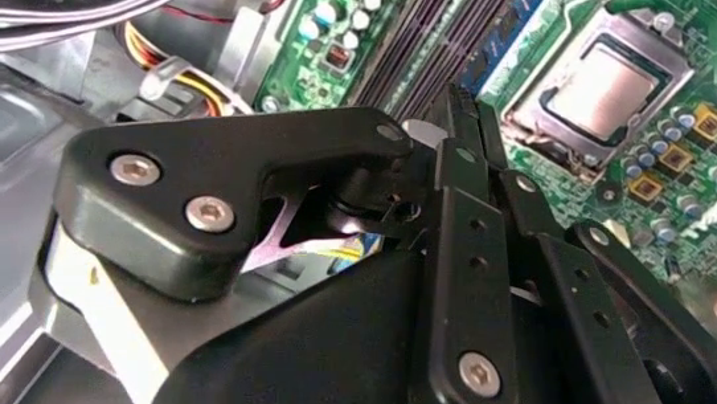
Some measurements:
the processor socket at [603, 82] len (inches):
2.8
